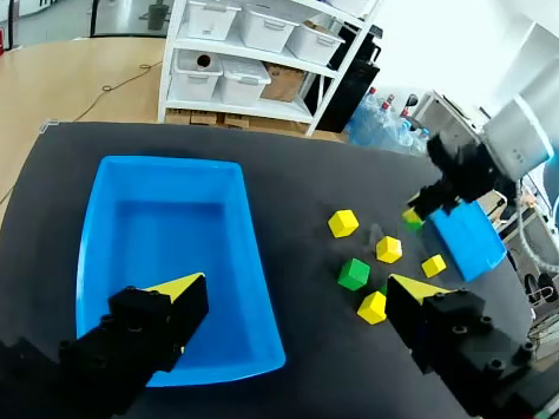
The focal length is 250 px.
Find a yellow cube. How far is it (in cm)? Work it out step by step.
Location: (343, 223)
Endpoints: (330, 229), (356, 216)
Size in pixels = √((356 − 330)² + (229 − 216)²) = 29 px
Real size ≈ 4.4 cm
Distance = focal length × real size / size in pixels = 250 × 4.4 / 29 = 37.9 cm
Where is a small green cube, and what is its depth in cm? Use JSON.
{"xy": [353, 275], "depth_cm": 30.2}
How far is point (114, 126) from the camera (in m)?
0.326
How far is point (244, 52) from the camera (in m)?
1.240
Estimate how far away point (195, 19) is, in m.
1.036
